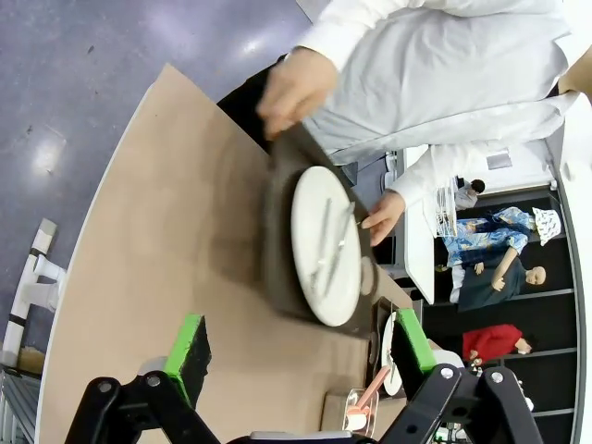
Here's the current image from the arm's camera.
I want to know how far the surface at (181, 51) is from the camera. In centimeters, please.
136.3 centimeters
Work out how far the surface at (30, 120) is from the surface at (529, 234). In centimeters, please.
247.9 centimeters
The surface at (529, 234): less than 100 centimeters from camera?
No
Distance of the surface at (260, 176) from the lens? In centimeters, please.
53.1 centimeters
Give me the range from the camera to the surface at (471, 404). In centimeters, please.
8.4 centimeters
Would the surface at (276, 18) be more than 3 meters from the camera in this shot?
No
